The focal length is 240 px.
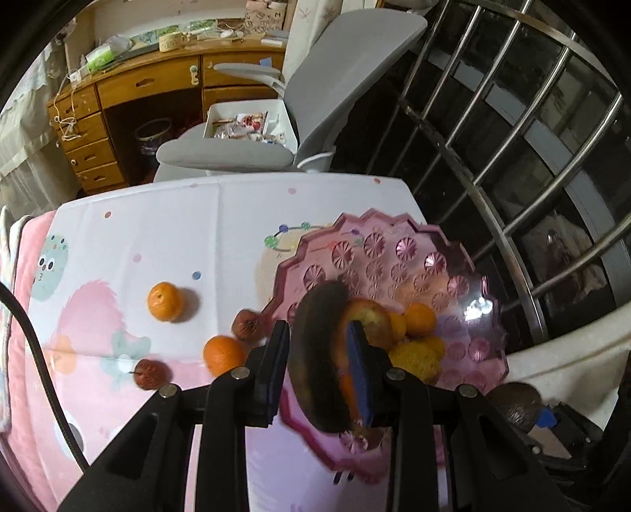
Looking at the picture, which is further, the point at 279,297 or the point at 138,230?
the point at 138,230

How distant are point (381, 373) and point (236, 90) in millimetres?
1060

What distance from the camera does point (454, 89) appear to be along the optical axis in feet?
1.18

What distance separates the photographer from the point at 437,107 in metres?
0.42

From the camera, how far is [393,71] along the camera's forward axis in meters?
0.52

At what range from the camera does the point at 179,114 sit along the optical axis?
1.05m

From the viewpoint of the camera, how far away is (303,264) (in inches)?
8.63

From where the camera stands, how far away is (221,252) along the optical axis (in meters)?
0.28

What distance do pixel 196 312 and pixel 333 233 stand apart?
0.550 feet

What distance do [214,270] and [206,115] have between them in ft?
3.04

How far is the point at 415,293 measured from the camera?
285mm

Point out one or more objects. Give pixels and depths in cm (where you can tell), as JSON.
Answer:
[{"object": "grey office chair", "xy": [316, 99], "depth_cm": 44.4}, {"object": "wooden desk", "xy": [138, 87]}, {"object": "apple", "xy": [369, 319], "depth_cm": 20.5}, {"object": "blackened banana", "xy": [316, 335]}, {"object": "pink cut-glass plate", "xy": [434, 256]}]

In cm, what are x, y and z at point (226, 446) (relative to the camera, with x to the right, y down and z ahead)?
(-2.2, 4.6, 4.7)

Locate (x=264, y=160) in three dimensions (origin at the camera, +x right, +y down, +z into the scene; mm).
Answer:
(-79, -171, 357)

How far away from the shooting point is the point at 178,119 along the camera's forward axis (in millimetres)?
1073

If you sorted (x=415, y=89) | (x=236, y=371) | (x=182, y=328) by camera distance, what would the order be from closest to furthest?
(x=236, y=371) → (x=182, y=328) → (x=415, y=89)

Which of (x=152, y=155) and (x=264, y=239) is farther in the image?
(x=152, y=155)

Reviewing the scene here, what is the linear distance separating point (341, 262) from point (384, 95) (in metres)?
0.66
